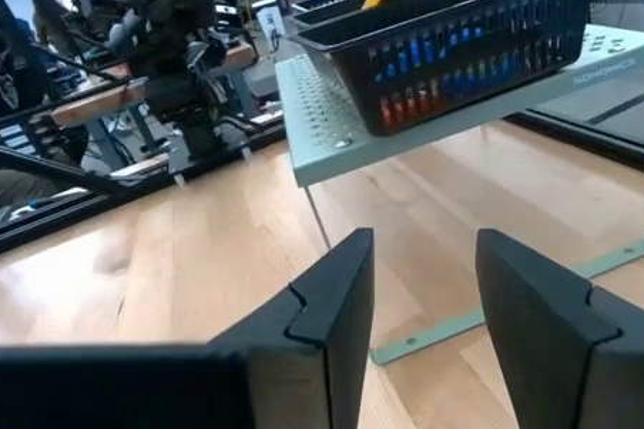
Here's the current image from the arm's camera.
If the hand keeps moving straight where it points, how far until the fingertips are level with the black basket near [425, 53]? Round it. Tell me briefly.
13 cm ahead.

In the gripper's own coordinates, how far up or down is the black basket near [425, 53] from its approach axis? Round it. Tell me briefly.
I'd say 3 cm up.

